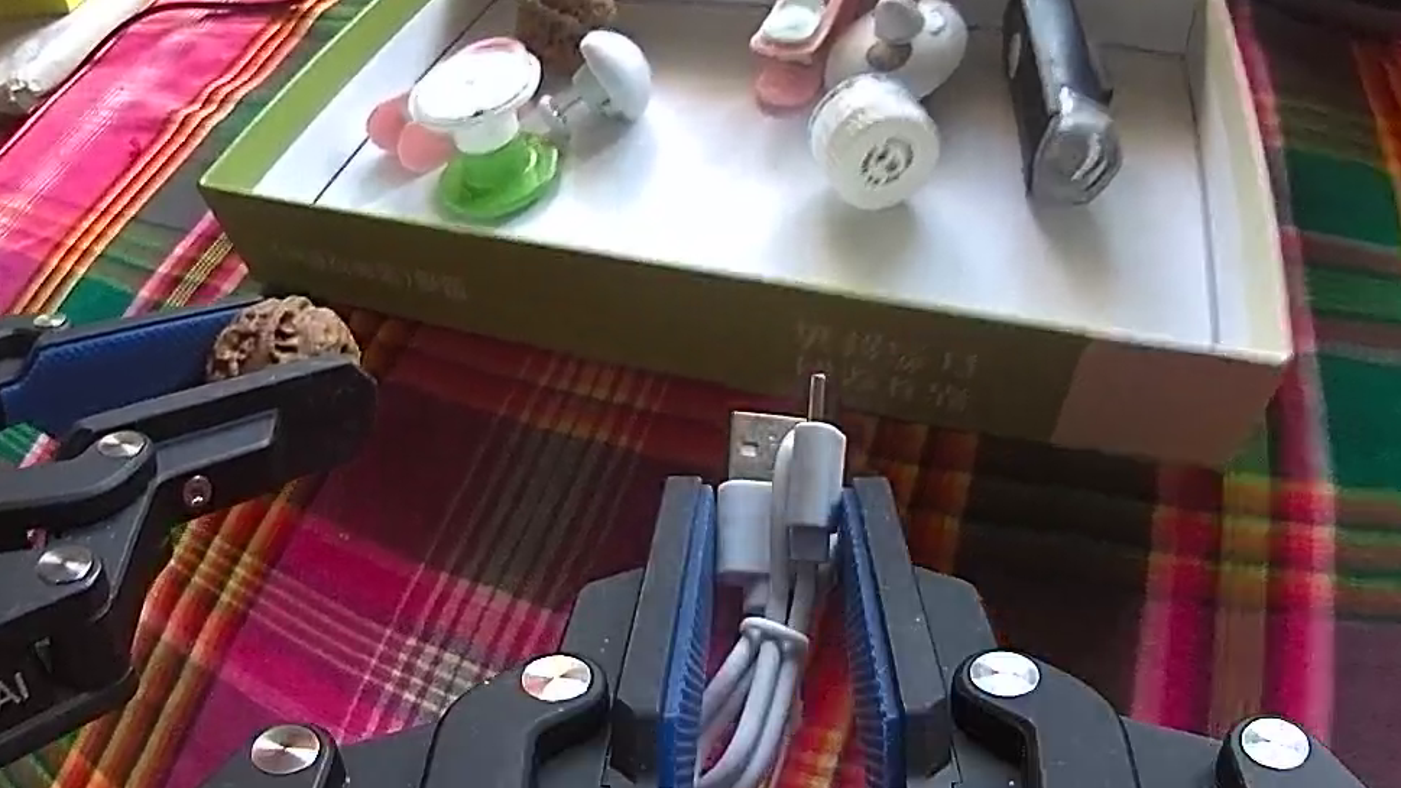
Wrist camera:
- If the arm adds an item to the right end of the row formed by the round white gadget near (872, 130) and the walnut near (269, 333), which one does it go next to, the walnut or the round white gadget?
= the round white gadget
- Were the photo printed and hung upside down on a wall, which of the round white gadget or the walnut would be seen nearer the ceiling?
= the walnut
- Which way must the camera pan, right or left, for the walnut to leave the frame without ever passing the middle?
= right
